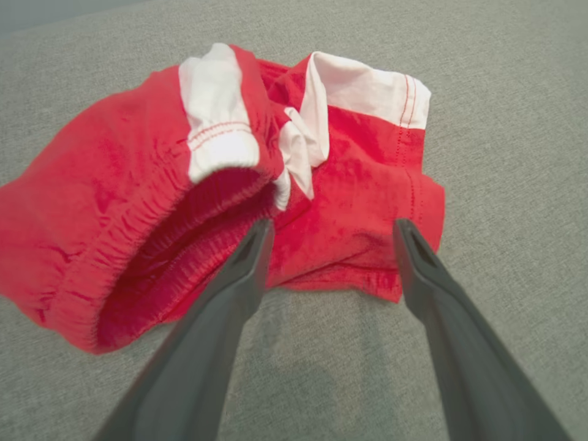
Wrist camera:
Of the surface at (495, 170) and the surface at (444, 45), the camera is farther from the surface at (444, 45).
Of the surface at (326, 345) and the surface at (465, 201), the camera is farther from the surface at (465, 201).
Of the surface at (364, 105) and the surface at (161, 321), the camera is farther from the surface at (364, 105).
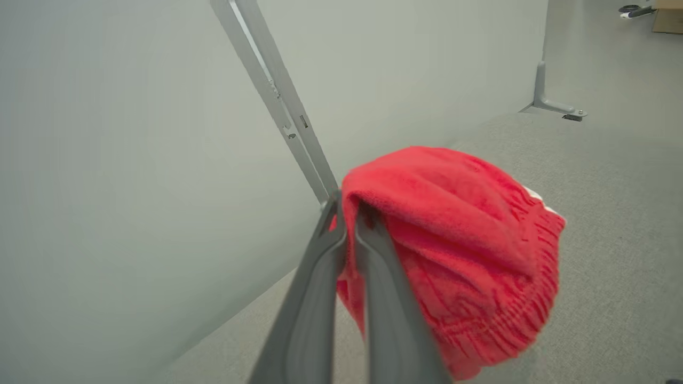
Of the surface at (577, 298) and the surface at (562, 205), the camera is farther from the surface at (562, 205).
Of the surface at (559, 177) and the surface at (333, 122), the camera is farther from the surface at (333, 122).
